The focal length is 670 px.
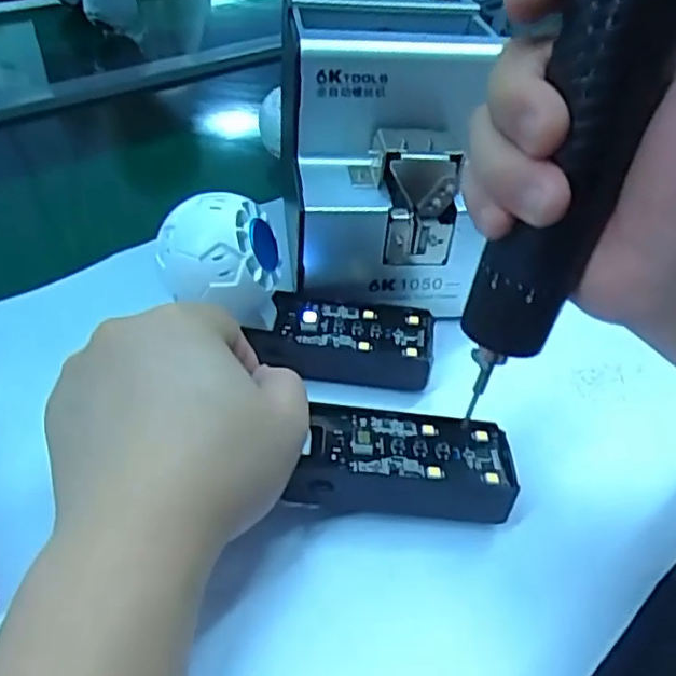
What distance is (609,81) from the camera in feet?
0.649

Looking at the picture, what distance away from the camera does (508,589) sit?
287 millimetres

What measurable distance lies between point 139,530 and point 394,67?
0.271 metres

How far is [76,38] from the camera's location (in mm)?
912

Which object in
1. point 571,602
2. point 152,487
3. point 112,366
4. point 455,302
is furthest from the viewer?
point 455,302

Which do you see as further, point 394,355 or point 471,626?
point 394,355

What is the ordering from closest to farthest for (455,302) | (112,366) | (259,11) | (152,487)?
(152,487)
(112,366)
(455,302)
(259,11)

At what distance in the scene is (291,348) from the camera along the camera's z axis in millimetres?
354

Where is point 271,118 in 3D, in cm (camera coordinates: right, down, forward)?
(-5.4, -17.8, 54.1)

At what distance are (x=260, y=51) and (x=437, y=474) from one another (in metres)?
0.689

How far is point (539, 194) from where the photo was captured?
0.209m

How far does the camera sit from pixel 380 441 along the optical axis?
0.989 feet

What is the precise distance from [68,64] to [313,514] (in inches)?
35.27

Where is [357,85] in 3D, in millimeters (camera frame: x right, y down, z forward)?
(11, -137, 362)

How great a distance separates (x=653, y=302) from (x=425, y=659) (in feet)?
0.517

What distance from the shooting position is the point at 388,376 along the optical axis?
35.7cm

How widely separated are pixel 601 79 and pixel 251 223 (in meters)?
0.182

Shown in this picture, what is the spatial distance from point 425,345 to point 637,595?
153 millimetres

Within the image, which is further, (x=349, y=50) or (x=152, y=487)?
(x=349, y=50)

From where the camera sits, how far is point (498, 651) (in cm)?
26.6

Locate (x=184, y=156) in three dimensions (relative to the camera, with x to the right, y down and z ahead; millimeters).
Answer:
(-216, -256, 945)

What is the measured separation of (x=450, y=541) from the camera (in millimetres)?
298

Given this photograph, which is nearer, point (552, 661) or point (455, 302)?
point (552, 661)
